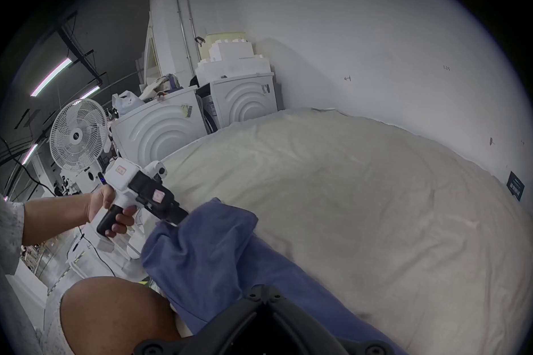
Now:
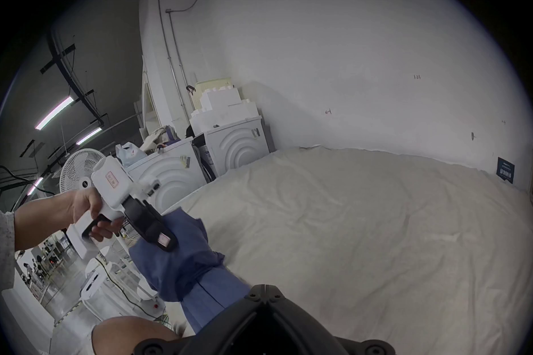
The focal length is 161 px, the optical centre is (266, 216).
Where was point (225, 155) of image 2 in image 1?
[230, 107]
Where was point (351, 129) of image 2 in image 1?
[370, 100]
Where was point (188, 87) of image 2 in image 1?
[196, 38]
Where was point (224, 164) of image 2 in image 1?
[229, 117]
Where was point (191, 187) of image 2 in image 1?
[190, 137]
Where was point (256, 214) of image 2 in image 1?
[265, 162]
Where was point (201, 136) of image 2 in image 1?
[207, 85]
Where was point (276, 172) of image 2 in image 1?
[287, 126]
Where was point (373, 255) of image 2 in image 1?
[403, 221]
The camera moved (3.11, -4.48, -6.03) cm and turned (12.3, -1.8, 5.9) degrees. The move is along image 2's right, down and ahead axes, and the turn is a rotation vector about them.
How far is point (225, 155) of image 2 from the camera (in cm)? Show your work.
In image 1: (230, 107)
Lens distortion: too large to triangulate
Depth ≈ 113.3 cm
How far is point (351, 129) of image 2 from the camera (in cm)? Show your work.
In image 1: (370, 100)
Lens distortion: too large to triangulate
Depth ≈ 87.0 cm
